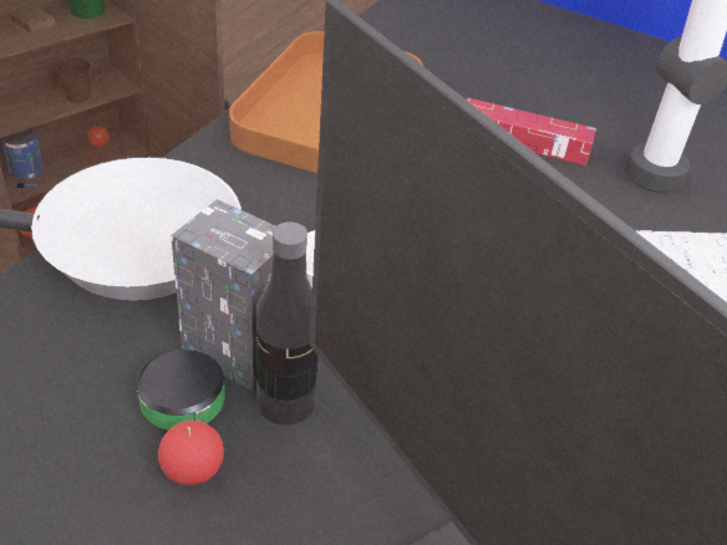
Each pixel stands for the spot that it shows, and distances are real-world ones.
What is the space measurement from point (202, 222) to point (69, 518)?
0.975 feet

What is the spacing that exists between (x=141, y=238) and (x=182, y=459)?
368mm

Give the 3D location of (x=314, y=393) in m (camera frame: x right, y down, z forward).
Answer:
(-0.050, 0.123, 0.884)

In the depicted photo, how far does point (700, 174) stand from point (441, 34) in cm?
52.7

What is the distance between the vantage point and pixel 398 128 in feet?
1.77

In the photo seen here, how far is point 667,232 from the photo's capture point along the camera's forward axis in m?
1.14

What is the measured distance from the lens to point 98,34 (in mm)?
2302

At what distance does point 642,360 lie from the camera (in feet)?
1.39

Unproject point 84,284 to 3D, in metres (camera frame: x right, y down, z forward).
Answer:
(-0.311, 0.013, 0.974)

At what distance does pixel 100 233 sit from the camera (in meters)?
1.07

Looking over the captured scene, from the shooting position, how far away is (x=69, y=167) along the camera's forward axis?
2345 mm

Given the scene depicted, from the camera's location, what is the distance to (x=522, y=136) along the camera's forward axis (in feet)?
4.17

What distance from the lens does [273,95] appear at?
1337 millimetres

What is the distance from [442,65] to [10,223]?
75.4 cm

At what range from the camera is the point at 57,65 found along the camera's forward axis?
7.177 feet

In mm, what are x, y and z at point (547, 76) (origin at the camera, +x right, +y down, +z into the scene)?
(310, -331, 1453)

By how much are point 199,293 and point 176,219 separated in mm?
268
